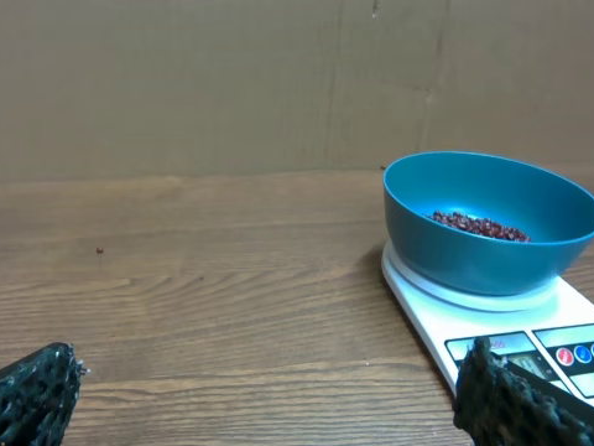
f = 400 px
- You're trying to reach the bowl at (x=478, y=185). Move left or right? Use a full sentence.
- Relative to my fingers, the bowl at (x=478, y=185) is on my right.
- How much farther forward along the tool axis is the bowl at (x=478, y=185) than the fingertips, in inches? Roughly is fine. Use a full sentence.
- The along-axis distance from the fingertips to the bowl at (x=478, y=185) works out to 12 inches.
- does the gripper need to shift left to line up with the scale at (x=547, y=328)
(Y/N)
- N
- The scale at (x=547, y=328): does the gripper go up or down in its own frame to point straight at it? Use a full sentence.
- In the gripper's frame, the vertical direction toward the scale at (x=547, y=328) is down.
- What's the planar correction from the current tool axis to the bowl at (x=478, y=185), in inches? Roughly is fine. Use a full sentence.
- The alignment correction needed for the bowl at (x=478, y=185) in the tool frame is 8 inches right and 3 inches down.
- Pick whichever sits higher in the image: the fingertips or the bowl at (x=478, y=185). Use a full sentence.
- The bowl at (x=478, y=185) is higher in the image.
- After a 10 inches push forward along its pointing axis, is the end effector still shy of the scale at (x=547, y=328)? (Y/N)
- N
